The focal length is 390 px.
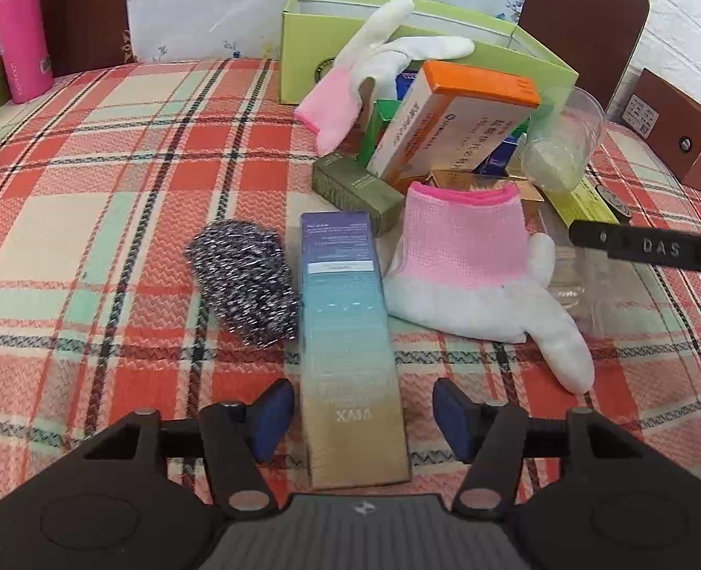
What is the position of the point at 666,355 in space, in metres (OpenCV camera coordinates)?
(0.229, 0.050, 0.213)

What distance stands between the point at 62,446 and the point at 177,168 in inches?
7.81

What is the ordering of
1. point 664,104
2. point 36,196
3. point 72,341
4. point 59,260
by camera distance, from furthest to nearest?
point 664,104
point 36,196
point 59,260
point 72,341

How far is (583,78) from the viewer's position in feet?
1.45

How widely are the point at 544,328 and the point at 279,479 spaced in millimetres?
149

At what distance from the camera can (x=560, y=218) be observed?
27.5cm

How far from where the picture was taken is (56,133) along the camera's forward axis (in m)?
0.27

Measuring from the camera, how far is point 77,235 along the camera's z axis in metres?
0.20

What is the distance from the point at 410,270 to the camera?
20.5 centimetres

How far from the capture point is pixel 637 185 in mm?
365

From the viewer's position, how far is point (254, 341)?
0.575 feet

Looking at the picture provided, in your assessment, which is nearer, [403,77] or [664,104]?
[403,77]

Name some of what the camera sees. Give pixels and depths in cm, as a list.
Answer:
- long teal-and-gold box (348,351): 14.8 cm
- steel scourer (246,280): 16.8 cm
- pink-cuffed glove (469,272): 19.7 cm
- plaid tablecloth (80,198): 22.1 cm

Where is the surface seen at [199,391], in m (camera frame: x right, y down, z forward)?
(-0.067, 0.047, 0.160)

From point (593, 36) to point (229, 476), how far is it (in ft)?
2.04

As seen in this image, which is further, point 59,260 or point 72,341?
point 59,260

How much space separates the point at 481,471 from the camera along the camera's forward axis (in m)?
0.07

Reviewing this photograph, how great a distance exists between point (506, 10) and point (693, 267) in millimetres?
406
